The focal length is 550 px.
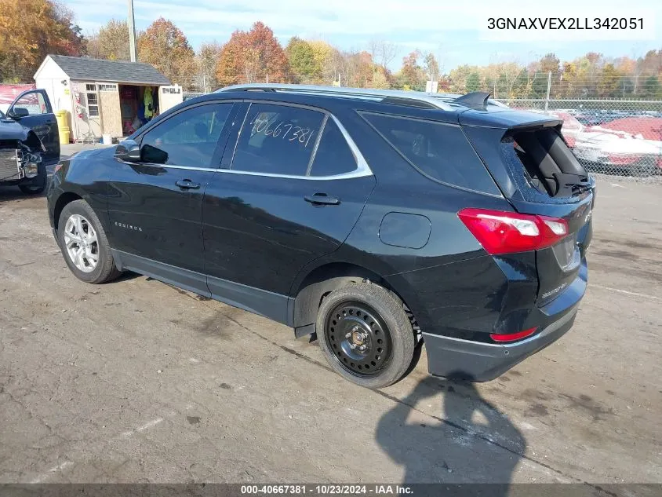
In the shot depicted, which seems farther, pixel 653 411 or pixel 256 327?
pixel 256 327

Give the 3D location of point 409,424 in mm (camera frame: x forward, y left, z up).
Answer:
(3270, -461, -1039)

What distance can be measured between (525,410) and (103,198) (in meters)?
3.78

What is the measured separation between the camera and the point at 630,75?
2163 cm

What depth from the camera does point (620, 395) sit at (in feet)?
12.0

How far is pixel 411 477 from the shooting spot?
2.82 m

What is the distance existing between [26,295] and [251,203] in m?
2.63

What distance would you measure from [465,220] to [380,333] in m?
0.93

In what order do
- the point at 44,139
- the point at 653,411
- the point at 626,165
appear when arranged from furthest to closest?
the point at 626,165, the point at 44,139, the point at 653,411

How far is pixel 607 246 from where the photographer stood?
296 inches

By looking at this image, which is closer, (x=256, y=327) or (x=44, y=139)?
(x=256, y=327)

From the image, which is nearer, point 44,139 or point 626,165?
point 44,139

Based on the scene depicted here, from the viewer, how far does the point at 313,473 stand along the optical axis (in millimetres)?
2832

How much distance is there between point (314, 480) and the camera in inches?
109

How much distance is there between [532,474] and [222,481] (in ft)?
5.20

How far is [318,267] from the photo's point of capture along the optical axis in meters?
3.57

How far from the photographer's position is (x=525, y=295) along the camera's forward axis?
3009 mm

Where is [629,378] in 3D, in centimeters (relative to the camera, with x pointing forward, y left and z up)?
(390, -210, -91)

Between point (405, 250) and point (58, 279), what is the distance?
3.87m

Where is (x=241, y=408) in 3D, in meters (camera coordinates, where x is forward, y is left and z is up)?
(3.37, 0.54, -0.97)

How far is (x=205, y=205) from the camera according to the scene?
402 cm

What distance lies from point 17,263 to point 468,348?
5018mm

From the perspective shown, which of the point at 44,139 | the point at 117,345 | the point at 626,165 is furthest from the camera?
the point at 626,165
